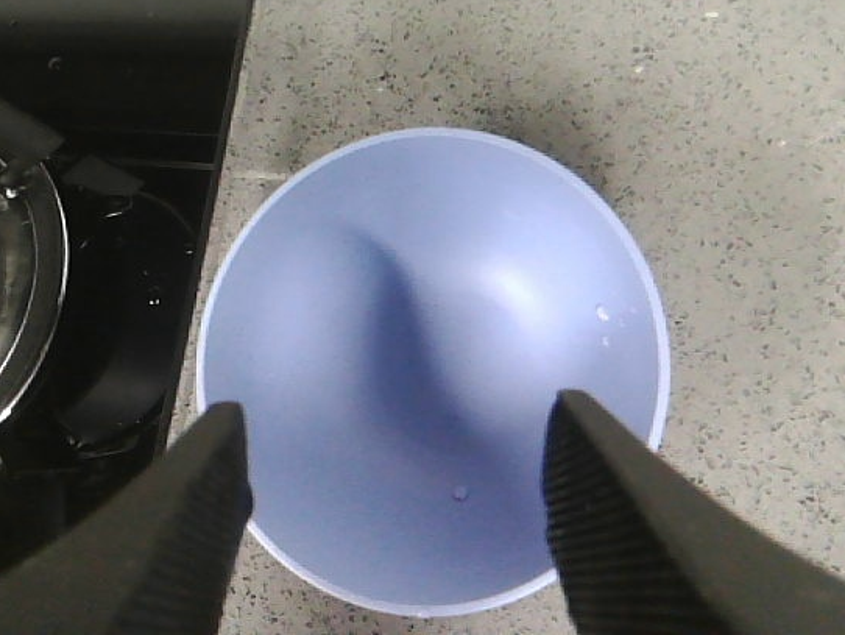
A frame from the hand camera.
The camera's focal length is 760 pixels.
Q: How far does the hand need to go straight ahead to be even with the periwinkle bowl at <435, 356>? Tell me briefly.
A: 16.5 cm.
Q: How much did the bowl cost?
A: I can't tell the bowl's price from the photo.
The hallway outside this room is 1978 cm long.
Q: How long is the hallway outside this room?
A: 1978 cm
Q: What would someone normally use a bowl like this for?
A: Holding or mixing food
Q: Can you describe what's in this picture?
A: An empty periwinkle-blue bowl sits on a speckled countertop beside a black stovetop, with two dark gripper fingers reaching in from the bottom of the view.
